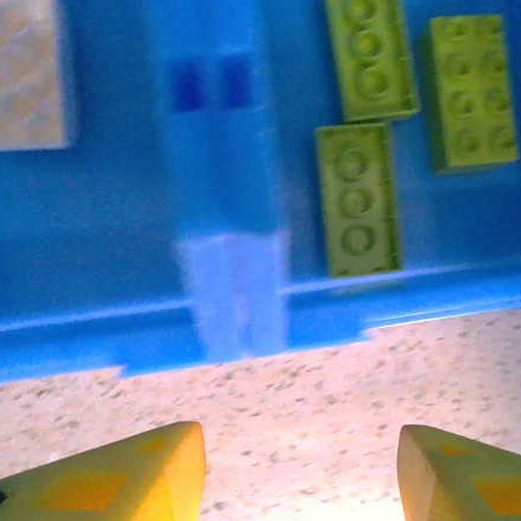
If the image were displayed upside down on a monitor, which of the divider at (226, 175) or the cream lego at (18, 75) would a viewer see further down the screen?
the cream lego
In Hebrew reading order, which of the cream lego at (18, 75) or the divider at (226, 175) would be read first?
the divider
